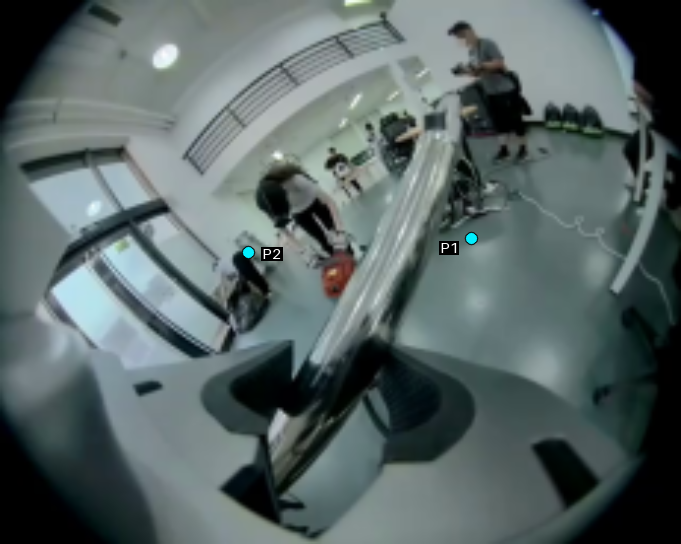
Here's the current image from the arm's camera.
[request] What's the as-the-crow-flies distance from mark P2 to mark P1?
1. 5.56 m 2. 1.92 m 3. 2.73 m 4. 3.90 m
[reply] 4
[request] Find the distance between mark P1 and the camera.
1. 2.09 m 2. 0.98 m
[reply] 2
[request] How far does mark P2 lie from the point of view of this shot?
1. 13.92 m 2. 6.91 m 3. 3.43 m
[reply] 3
